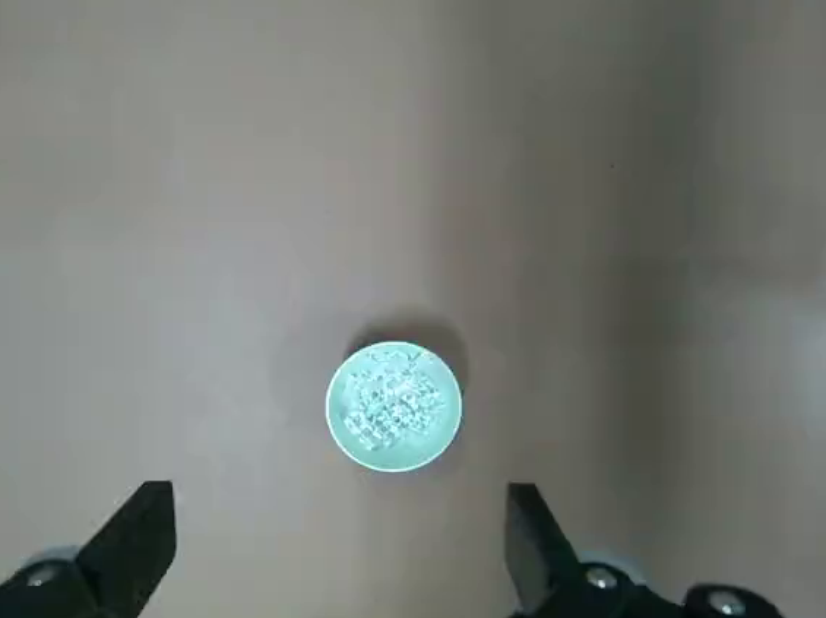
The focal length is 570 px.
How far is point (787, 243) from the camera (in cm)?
60.0
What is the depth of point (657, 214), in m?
0.594
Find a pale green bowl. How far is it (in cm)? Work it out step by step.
Position in the image: (415, 452)
Opposite edges: (326, 406), (461, 406)
Size in the image = 461 - 326 = 135 px
Real size ≈ 13.5 cm
Depth = focal length × real size / size in the image = 570 × 13.5 / 135 = 57.0 cm
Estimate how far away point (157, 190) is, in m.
0.585
